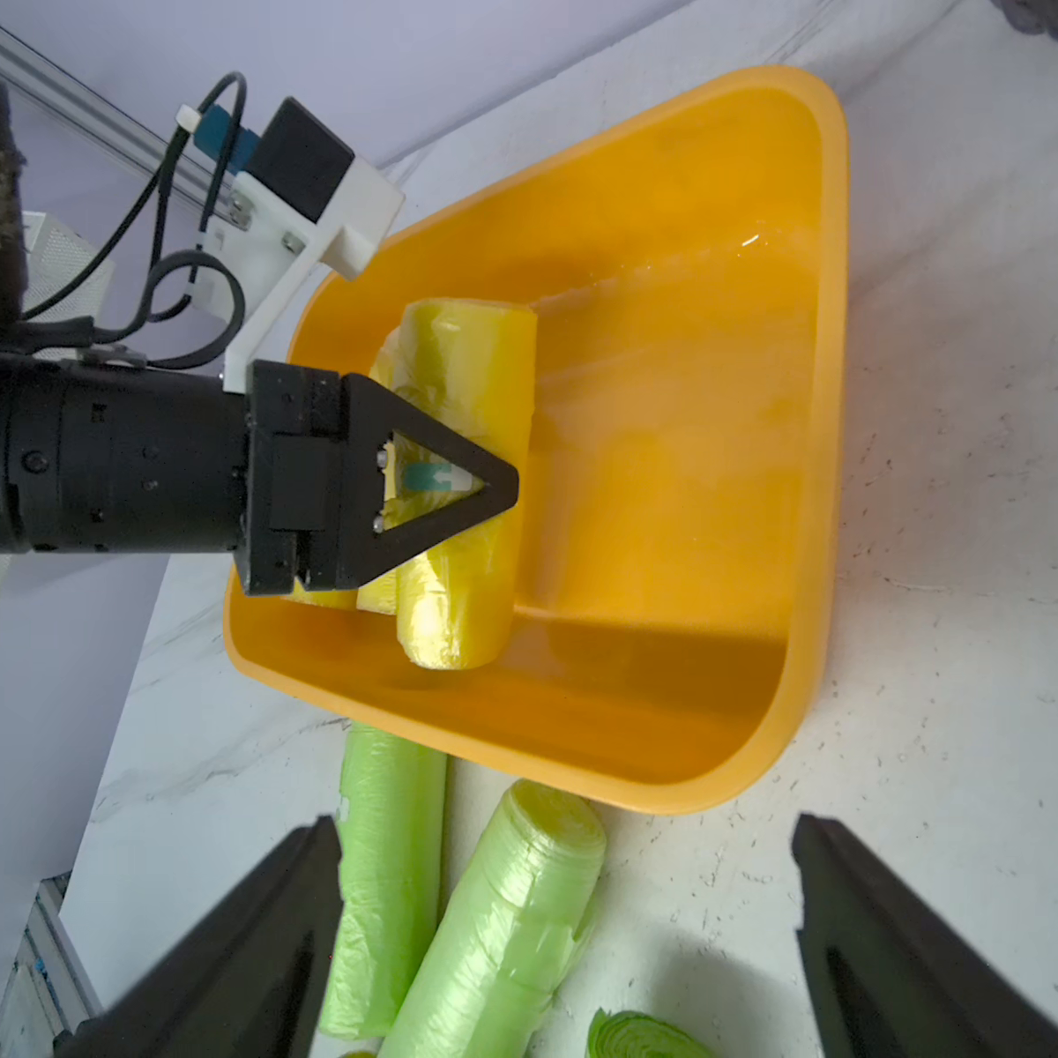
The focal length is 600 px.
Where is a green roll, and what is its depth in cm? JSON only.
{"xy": [518, 912], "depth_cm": 22.0}
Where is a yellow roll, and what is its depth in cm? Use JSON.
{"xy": [465, 343], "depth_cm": 25.8}
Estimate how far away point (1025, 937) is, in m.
0.17
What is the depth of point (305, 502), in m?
0.20
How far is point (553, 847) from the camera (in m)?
0.22
